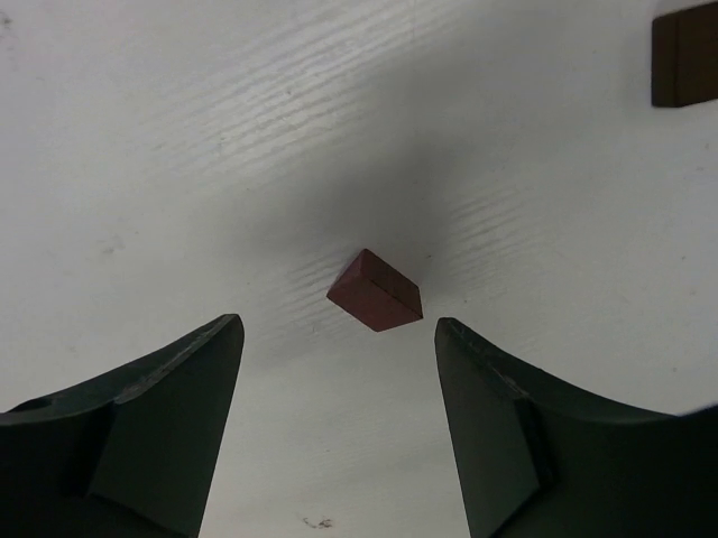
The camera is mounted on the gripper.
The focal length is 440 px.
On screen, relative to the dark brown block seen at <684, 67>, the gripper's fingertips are lower.
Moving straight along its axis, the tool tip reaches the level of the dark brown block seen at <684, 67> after 59 mm.
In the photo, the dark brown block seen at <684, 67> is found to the right of the gripper.
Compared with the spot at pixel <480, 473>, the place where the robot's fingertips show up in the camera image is higher.
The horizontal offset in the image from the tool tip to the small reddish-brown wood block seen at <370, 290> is 12 mm right.
